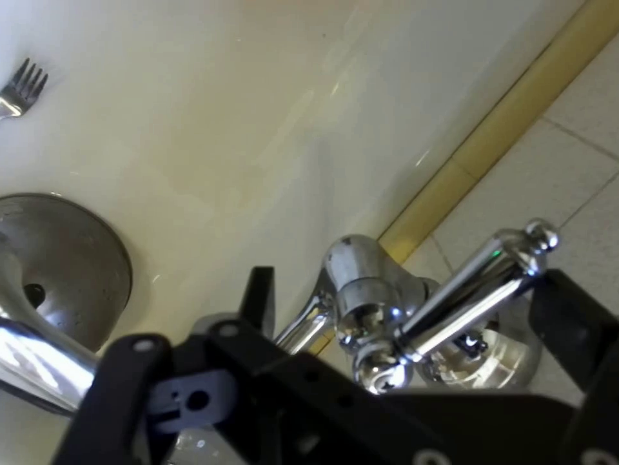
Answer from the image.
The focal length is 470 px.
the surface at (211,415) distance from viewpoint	0.118 meters
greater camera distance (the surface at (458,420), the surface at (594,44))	the surface at (594,44)
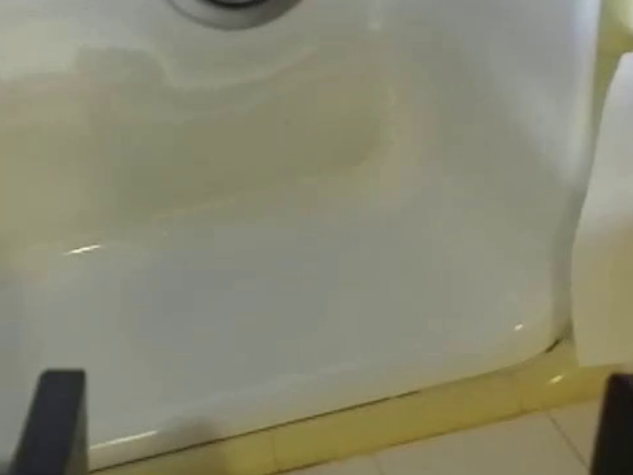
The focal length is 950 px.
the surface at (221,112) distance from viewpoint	0.636 meters
